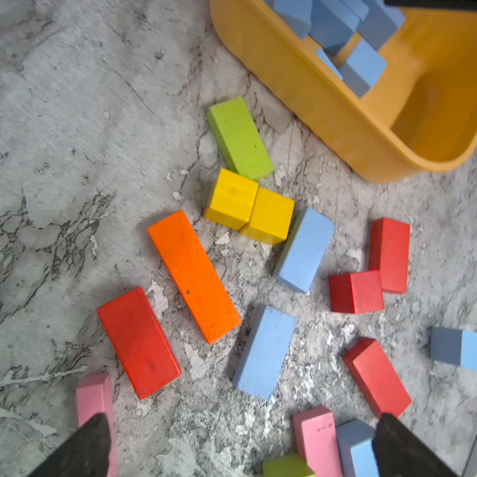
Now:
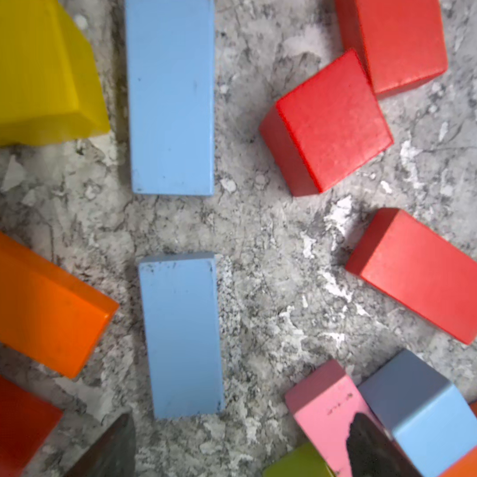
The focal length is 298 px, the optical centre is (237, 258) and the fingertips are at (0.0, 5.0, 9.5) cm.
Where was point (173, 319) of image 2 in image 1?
[269, 340]
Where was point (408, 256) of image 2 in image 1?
[375, 363]
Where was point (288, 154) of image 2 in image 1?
[342, 293]
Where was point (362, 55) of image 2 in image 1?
[379, 271]
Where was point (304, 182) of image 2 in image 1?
[342, 307]
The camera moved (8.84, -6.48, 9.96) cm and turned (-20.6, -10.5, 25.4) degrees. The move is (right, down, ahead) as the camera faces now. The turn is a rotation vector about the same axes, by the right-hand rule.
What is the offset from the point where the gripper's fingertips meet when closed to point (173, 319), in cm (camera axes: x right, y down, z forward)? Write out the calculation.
In image 1: (269, 340)
Lens distortion: small
Corrected for the turn = (269, 340) rotated by (20.6, 10.5, -25.4) degrees = (333, 201)
Shift in x = 333 − 173 = 160 px
Pixels from centre = 333 − 237 = 96 px
Depth = (focal length × move right − pixels from centre × move ahead) ÷ shift = (298 × 8.84 − 96 × 9.96) ÷ 160 = (2634.32 − 956.16) ÷ 160 = 1678.16 ÷ 160 = 10.5 cm
Right of the camera = (x − centre x) × depth ÷ focal length = (173 − 237) × 10.5 ÷ 298 = -2.3 cm
Down from the camera = (y − centre y) × depth ÷ focal length = (319 − 258) × 10.5 ÷ 298 = 2.1 cm
Offset = (right, down, depth) − fingertips = (-2.3, 2.1, 10.5) − (0.0, 5.0, 9.5) = (-2.3, -2.9, 1.0) cm
Would the fingertips close on that exact spot? no
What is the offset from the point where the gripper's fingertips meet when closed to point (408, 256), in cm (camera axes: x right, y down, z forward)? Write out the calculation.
In image 1: (375, 363)
Lens distortion: small, but non-square pixels can throw off triangulation
Depth by eye ≈ 11.4 cm
Right of the camera = (x − centre x) × depth ÷ focal length = (408 − 237) × 11.4 ÷ 298 = 6.5 cm
Down from the camera = (y − centre y) × depth ÷ focal length = (256 − 258) × 11.4 ÷ 298 = -0.1 cm
Offset = (right, down, depth) − fingertips = (6.5, -0.1, 11.4) − (0.0, 5.0, 9.5) = (6.5, -5.1, 1.9) cm
Would the fingertips close on that exact spot? no
